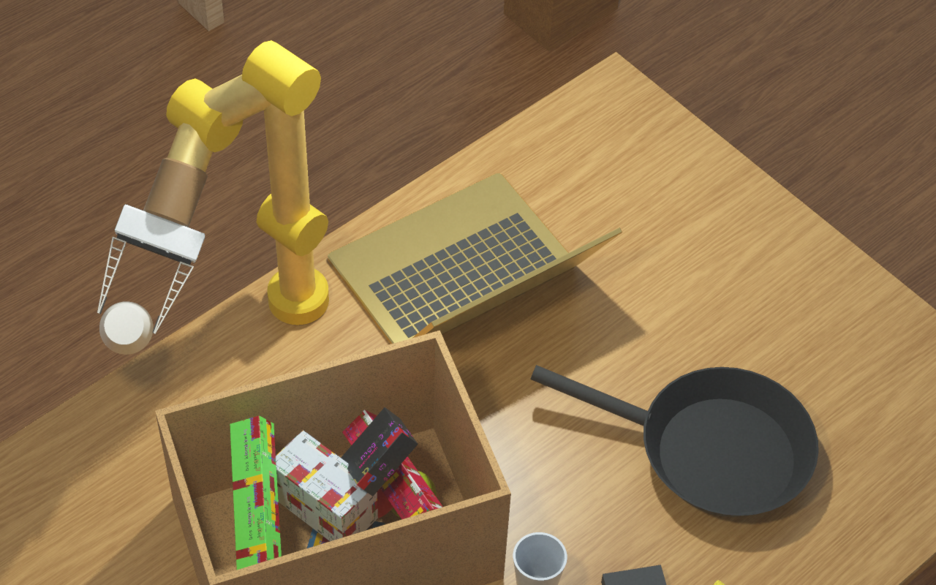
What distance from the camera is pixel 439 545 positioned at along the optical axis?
229.3cm

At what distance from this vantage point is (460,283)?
2704 millimetres

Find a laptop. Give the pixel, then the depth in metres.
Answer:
[454,260], 2.730 metres

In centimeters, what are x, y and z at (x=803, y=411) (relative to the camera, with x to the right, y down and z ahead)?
(46.4, 16.5, 254.8)

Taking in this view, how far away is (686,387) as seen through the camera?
2.583 meters

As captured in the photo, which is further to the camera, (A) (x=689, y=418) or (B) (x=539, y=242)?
(B) (x=539, y=242)

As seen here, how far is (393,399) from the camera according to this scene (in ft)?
8.104

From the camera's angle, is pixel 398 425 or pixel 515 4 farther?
pixel 515 4

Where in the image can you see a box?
(379,451)

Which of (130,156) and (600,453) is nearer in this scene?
(600,453)

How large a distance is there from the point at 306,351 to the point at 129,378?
0.252 metres

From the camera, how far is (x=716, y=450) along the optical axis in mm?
2553

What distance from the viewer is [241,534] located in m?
2.264

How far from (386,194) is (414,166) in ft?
0.318

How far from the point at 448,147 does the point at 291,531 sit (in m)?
1.576

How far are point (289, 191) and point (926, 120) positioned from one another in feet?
6.464

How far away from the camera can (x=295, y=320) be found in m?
2.654

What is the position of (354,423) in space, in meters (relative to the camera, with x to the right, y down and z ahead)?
(-0.149, 0.171, 2.410)

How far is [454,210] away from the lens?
278.8cm
